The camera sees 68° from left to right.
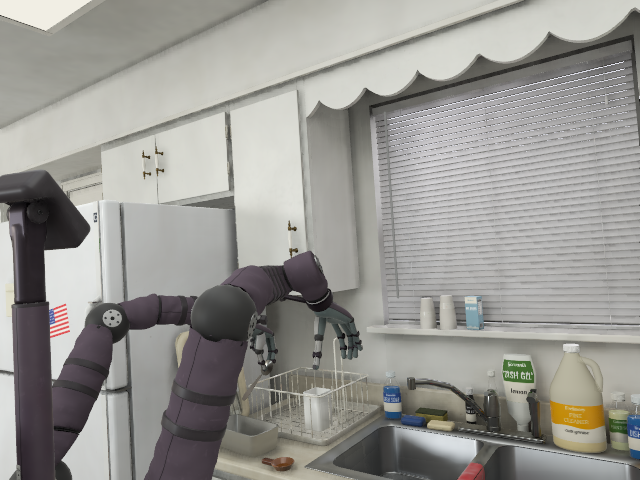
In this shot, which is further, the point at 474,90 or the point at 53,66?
the point at 53,66

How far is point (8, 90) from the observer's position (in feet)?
7.892

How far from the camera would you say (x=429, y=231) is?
173.2 cm

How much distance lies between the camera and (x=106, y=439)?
1425mm

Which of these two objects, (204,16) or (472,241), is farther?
(204,16)

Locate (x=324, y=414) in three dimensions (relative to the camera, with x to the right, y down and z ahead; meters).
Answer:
(0.015, 0.566, 1.537)

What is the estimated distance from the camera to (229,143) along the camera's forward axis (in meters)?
1.874

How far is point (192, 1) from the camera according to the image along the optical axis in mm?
1710

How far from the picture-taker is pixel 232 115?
1.842m

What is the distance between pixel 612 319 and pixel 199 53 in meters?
1.775

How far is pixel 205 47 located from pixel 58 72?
0.826 meters

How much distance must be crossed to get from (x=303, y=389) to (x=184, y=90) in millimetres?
1359

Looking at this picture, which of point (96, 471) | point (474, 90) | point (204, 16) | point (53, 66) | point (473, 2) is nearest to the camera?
point (473, 2)

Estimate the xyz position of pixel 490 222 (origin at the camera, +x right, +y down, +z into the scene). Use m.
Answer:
(0.580, -0.060, 1.613)

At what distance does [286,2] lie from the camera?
1684 mm

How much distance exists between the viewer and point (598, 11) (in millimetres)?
1156

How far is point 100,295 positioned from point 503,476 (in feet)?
4.335

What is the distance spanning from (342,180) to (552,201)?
0.735 m

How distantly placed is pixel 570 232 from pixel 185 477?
130.6 centimetres

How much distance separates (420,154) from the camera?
1756 millimetres

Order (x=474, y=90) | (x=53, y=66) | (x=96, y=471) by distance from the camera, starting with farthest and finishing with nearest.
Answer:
(x=53, y=66), (x=474, y=90), (x=96, y=471)

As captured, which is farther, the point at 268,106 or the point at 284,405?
the point at 284,405

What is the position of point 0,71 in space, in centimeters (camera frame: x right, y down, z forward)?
(-147.0, -77.5, 218.2)
